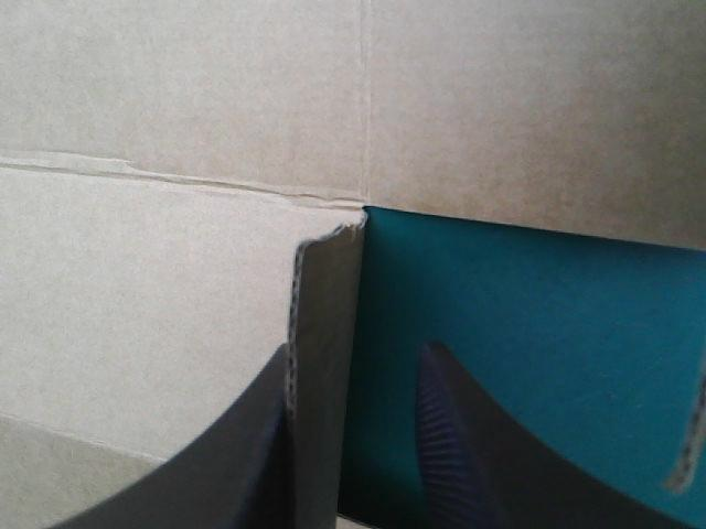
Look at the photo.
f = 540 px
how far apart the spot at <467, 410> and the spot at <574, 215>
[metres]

0.08 m

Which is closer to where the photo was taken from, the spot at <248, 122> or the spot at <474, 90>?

the spot at <474, 90>

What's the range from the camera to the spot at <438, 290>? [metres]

0.17 m

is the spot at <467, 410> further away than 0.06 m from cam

yes

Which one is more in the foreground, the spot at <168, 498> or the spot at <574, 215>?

the spot at <168, 498>

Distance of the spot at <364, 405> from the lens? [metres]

0.19 m

